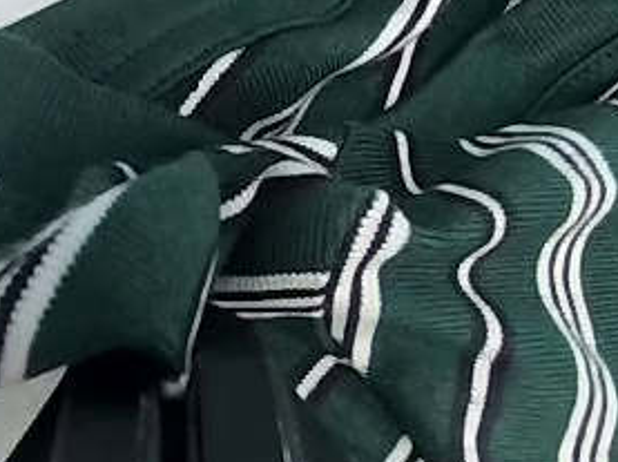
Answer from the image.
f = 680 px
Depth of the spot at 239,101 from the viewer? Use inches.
4.9 in
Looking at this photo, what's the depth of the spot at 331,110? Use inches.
5.3 in
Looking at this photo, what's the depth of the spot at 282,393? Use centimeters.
6.6 cm
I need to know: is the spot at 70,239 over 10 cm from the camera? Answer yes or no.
no
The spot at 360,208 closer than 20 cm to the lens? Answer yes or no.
yes
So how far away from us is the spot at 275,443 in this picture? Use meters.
0.062 m
